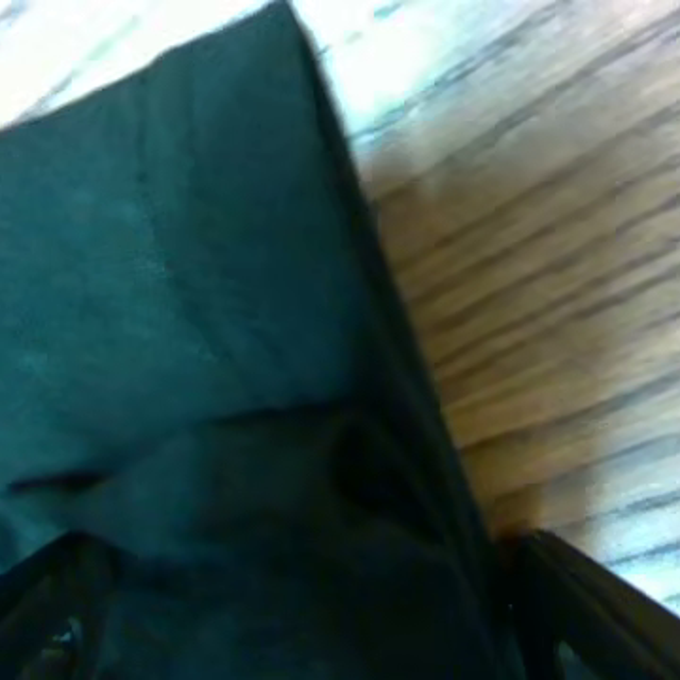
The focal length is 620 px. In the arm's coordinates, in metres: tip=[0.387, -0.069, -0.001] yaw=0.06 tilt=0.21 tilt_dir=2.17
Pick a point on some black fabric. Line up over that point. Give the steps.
Black fabric: at (63, 337)
Where the gripper would land: (306, 562)
Error right in the picture ≈ -0.038 m
Error up in the picture ≈ 0.034 m
Picture right, in the arm's axes = (cos(yaw), sin(yaw)) = (cos(0.06), sin(0.06)) = (0.998, 0.060)
Picture up, in the arm's axes = (-sin(yaw), cos(yaw)) = (-0.060, 0.998)
Move = error right * picture right + error up * picture up = -0.038 * (0.998, 0.060) + 0.034 * (-0.060, 0.998) = (-0.040, 0.032) m
Target = tip + move = (0.387, -0.069) + (-0.040, 0.032) = (0.347, -0.037) m
Length of the move = sqrt((-0.040)^2 + 0.032^2) = 0.051 m
Lined up to begin with (within 0.02 m)? 0.051 >= 0.02, so no
